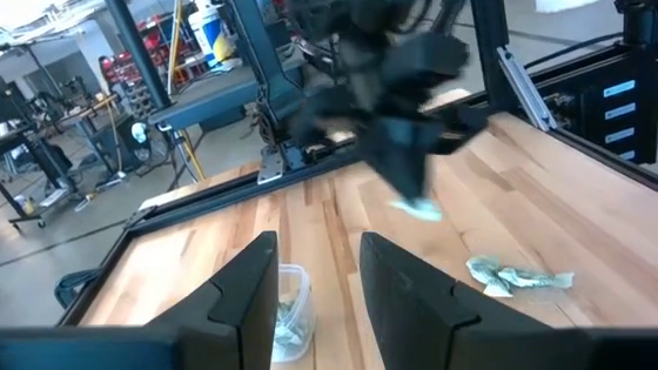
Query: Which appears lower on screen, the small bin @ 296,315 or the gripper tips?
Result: The small bin @ 296,315.
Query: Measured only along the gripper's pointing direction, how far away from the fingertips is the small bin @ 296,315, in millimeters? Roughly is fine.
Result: 182 mm.
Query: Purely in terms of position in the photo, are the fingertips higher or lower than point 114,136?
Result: Lower.
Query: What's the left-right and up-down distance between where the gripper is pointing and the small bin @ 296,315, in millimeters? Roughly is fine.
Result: 1 mm to the left, 172 mm down.
